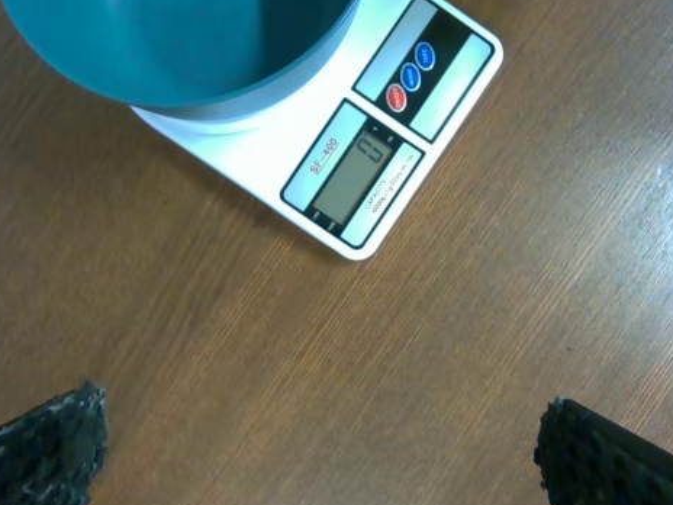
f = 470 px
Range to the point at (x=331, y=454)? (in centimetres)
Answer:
About 27.4cm from the camera.
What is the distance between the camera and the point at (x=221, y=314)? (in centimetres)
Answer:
The camera is 28.4cm from the point at (x=221, y=314).
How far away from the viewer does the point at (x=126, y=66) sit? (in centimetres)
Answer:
The point at (x=126, y=66) sits about 25.0cm away.
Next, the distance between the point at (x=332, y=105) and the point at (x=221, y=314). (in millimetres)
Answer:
Roughly 139mm.
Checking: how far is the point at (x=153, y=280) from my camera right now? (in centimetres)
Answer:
I'd say 28.8cm.
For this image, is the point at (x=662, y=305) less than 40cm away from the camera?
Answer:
yes
